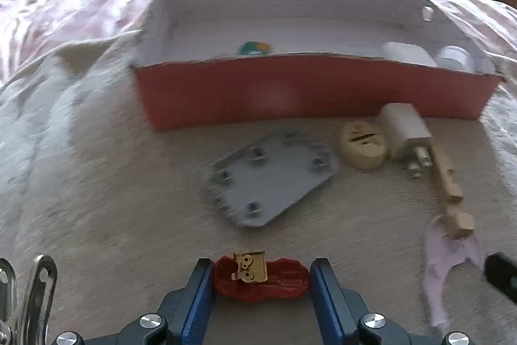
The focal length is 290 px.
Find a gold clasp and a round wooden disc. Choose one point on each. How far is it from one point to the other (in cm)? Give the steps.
Gold clasp: pixel (262, 279), depth ≈ 11.0 cm
Round wooden disc: pixel (363, 145), depth ≈ 15.9 cm
Difference across the image ≈ 8.4 cm
Depth difference = 15.9 - 11.0 = 4.9 cm
Distance = √(difference across the image² + depth difference²) = √(8.4² + 4.9²) = 9.7 cm
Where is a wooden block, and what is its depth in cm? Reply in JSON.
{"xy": [450, 191], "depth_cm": 14.0}
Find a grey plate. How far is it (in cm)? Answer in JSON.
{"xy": [271, 178], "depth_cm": 15.1}
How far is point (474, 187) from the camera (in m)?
0.162
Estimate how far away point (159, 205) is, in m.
0.144
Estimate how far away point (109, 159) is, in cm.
15.9
